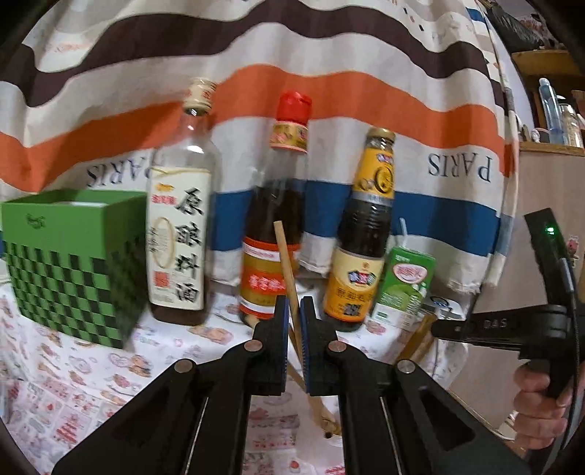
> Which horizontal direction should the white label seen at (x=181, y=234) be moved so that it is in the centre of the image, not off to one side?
Right
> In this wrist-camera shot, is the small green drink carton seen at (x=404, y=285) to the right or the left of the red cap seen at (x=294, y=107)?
Right
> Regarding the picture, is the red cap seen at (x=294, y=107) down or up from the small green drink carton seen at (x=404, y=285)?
Up
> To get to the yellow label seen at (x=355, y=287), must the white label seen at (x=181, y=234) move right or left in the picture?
Right
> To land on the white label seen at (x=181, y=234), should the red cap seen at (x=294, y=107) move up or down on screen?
Down
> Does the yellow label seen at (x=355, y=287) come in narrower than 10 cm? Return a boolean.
True
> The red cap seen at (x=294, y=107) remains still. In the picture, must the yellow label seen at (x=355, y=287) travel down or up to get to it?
Up
